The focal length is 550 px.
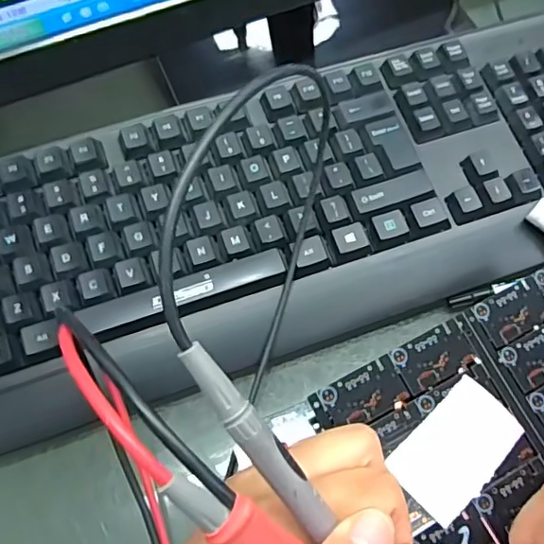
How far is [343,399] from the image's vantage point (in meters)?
0.236

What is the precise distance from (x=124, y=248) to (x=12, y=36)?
4.66 inches

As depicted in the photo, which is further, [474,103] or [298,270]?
[474,103]

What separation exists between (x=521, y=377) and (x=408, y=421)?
0.059m

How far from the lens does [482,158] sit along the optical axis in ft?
1.060

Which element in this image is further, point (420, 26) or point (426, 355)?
point (420, 26)

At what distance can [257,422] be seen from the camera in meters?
0.155

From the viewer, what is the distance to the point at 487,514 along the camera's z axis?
0.220 m

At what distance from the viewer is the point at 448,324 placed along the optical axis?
251 mm

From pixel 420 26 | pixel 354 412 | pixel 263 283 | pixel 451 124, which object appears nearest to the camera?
pixel 354 412

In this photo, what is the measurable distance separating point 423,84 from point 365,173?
0.244 feet

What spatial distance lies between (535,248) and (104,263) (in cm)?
24.1

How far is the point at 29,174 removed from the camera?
1.065 feet

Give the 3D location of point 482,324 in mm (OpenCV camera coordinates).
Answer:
(100, 25, 251)

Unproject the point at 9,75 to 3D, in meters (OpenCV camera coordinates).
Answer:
(-0.139, -0.105, 0.326)

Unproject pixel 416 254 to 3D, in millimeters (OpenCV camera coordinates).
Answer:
(84, -9, 312)

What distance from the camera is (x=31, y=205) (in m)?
0.318

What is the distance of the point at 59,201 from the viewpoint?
318 mm

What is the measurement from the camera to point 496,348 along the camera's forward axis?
0.247m

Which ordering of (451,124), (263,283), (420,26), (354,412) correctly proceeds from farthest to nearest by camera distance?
(420,26) > (451,124) > (263,283) > (354,412)

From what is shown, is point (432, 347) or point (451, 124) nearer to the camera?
point (432, 347)

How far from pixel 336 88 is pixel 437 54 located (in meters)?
0.071
